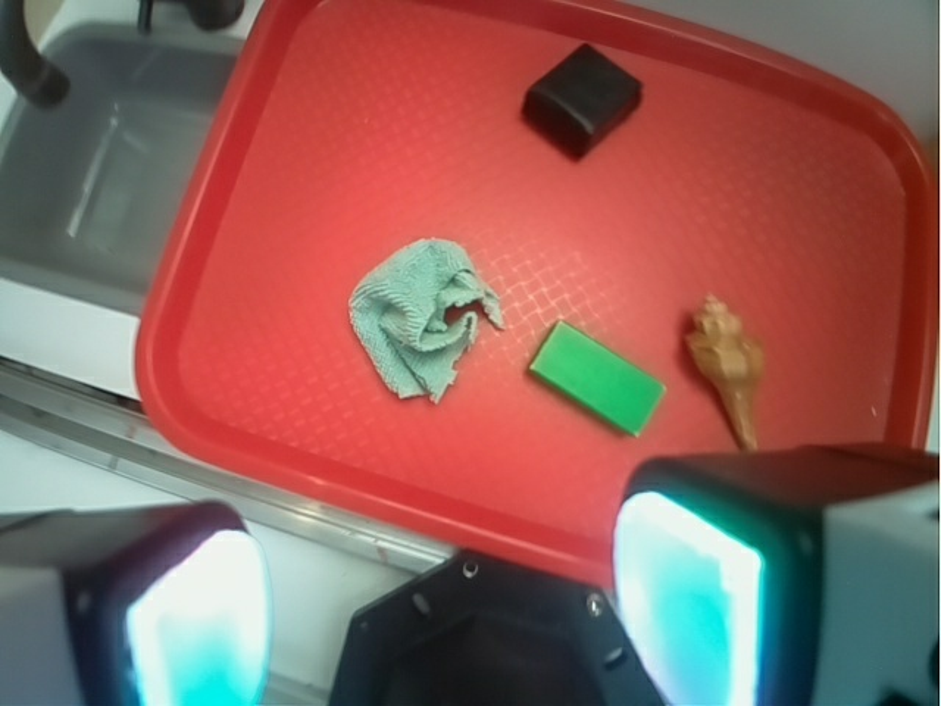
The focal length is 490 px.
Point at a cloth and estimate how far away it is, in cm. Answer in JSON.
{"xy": [425, 316], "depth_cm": 21.9}
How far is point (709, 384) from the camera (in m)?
0.244
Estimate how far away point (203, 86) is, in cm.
27.4
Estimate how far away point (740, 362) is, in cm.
21.9
